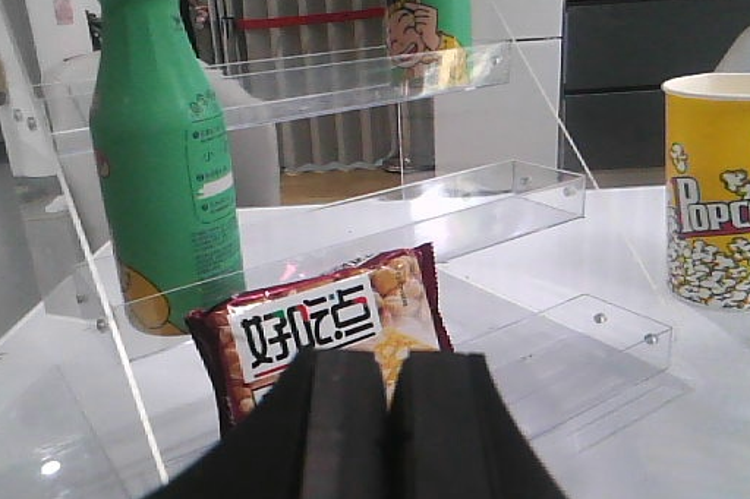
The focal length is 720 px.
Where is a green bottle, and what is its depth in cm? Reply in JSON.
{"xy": [164, 155], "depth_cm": 34.7}
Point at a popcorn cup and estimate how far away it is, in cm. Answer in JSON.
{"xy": [734, 182], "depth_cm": 54.3}
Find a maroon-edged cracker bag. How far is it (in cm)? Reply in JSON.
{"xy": [325, 322], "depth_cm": 36.7}
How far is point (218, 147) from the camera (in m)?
0.364
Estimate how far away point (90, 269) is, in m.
0.345
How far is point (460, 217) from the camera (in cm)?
46.7
